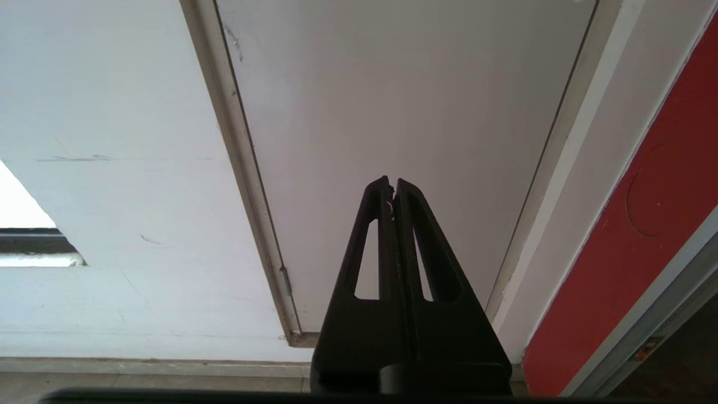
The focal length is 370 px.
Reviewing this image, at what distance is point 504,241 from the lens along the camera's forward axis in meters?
0.772

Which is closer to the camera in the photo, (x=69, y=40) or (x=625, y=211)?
(x=69, y=40)

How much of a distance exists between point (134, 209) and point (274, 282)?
0.336 meters

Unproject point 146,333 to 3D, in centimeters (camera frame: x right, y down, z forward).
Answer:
(-59.6, 35.5, 100.3)

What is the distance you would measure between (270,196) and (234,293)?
305mm

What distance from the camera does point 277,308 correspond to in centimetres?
91.0

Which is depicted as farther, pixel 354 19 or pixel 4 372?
pixel 4 372

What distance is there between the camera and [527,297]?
83.6 cm

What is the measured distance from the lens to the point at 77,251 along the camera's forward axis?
78.4 centimetres

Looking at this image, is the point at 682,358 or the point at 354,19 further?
the point at 682,358

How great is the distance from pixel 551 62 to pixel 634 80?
11.3 centimetres

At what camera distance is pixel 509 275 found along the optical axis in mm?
838

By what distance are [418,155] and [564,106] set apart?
24.1 centimetres

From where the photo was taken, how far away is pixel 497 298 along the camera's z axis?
0.899m

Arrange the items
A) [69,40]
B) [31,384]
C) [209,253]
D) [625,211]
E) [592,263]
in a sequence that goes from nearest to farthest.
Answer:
[69,40] < [625,211] < [592,263] < [209,253] < [31,384]

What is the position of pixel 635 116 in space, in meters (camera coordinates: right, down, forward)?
(0.410, -0.133, 0.536)

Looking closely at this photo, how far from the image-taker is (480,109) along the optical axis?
1.892 feet

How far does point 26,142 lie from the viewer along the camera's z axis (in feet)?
1.969

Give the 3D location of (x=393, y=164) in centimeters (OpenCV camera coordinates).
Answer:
(5.9, -7.5, 64.9)

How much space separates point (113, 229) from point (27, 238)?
31.4cm

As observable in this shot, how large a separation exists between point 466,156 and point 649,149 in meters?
0.266

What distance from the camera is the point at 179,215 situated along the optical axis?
27.53 inches

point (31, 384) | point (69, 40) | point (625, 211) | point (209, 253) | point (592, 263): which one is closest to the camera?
point (69, 40)
